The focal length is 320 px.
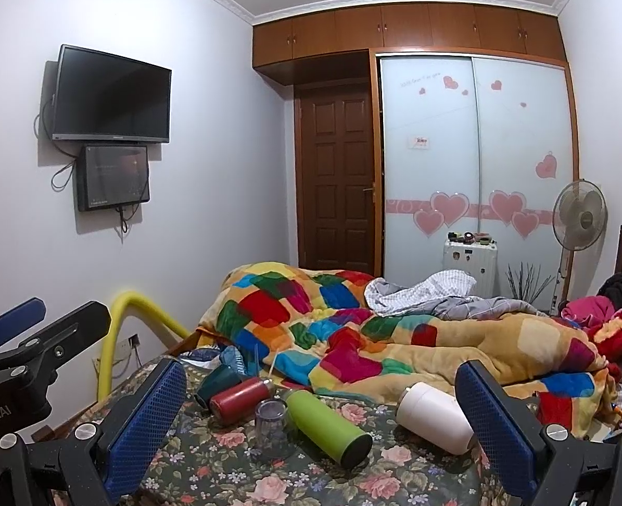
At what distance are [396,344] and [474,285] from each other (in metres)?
0.569

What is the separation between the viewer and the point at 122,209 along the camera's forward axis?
4.583ft

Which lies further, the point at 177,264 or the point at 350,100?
the point at 350,100

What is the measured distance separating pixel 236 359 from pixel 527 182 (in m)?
2.183

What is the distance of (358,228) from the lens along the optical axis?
3.071 metres

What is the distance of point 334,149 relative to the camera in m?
2.998

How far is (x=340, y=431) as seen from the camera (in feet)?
1.390

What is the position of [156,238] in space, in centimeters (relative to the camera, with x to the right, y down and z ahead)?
(-85.3, -9.0, 164.2)

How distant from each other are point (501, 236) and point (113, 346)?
2492mm

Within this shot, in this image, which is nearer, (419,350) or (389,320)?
(419,350)

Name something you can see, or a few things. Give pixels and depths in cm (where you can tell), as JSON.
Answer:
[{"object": "dark teal cup", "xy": [217, 383], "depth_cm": 56.7}, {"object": "clear glass", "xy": [273, 421]}, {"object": "red bottle", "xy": [239, 399], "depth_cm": 53.5}, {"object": "white cup", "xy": [434, 417], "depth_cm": 42.2}, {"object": "green bottle", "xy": [328, 421], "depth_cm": 45.1}]

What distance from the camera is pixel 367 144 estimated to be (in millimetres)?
2866

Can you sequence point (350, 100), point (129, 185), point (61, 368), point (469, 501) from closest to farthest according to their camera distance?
point (469, 501)
point (61, 368)
point (129, 185)
point (350, 100)

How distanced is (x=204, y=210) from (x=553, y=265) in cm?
251.2

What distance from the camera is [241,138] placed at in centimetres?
240.5

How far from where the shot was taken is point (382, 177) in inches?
89.99

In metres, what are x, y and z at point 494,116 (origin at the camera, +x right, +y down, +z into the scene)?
(1.294, -0.993, 1.884)

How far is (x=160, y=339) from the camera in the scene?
1663 mm
